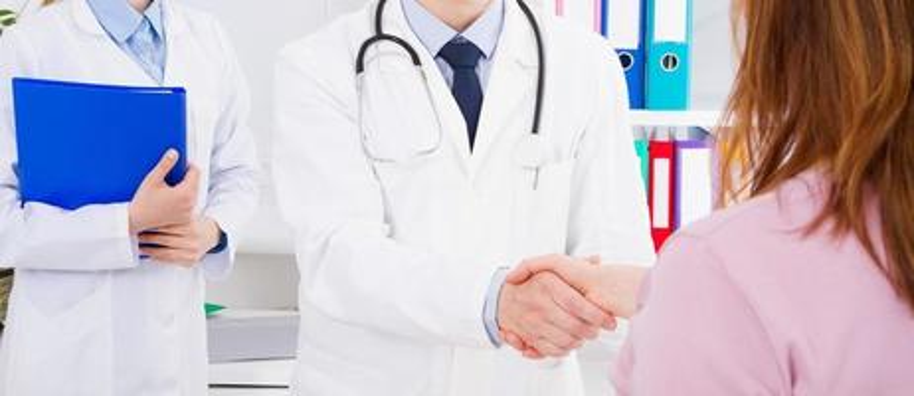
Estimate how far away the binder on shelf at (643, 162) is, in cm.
221.7
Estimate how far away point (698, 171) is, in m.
2.219
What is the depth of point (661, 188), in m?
2.215
